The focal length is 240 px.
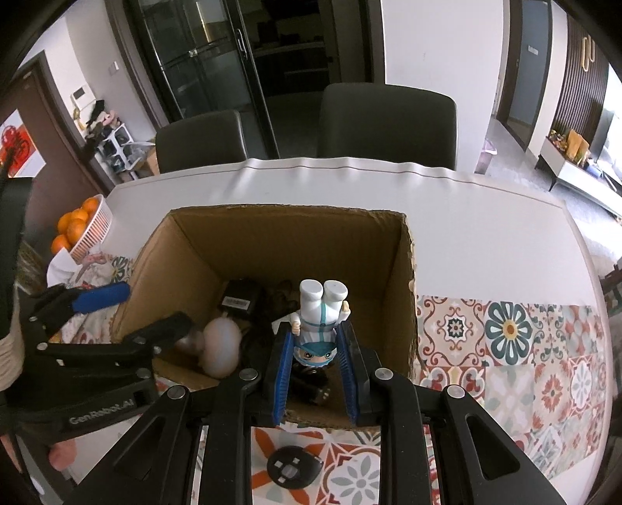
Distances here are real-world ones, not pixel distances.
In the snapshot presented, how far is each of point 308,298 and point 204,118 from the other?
0.644m

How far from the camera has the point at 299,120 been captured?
2137mm

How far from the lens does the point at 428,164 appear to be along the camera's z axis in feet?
1.781

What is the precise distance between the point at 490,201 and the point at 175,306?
53.9cm

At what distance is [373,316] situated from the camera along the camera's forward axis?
0.273 meters

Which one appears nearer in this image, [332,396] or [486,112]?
[332,396]

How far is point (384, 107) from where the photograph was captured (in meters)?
0.494

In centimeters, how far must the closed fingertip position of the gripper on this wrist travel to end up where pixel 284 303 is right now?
16.0

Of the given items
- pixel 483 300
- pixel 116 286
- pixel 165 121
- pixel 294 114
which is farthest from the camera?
pixel 294 114

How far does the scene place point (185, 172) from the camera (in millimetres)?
554

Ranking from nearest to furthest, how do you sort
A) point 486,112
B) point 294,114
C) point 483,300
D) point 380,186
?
point 483,300
point 380,186
point 486,112
point 294,114

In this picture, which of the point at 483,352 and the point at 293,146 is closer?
the point at 483,352

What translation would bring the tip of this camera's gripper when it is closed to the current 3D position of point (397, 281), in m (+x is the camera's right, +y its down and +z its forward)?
(0.067, -0.025, 0.060)

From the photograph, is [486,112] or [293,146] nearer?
[486,112]

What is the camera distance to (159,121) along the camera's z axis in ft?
4.041

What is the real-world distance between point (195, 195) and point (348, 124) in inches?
16.67

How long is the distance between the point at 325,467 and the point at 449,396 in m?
0.225

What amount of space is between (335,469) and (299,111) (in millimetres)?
2888

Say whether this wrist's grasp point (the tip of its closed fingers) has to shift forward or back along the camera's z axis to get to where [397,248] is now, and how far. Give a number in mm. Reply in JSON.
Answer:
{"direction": "forward", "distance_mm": 65}

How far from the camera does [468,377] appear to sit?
0.223 m

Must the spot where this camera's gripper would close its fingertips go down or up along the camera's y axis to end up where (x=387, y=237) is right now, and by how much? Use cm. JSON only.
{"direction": "up", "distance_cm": 6.1}

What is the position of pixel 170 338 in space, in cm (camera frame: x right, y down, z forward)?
(-8.7, 4.3, 12.1)

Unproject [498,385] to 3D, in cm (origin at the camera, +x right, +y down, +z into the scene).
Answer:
(23.1, 14.7, 20.7)

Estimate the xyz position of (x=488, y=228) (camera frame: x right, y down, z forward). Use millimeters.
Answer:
(297, -66, 329)

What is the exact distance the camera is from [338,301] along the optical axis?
0.381ft

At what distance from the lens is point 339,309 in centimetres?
12.1

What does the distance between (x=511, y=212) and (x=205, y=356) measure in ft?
1.807
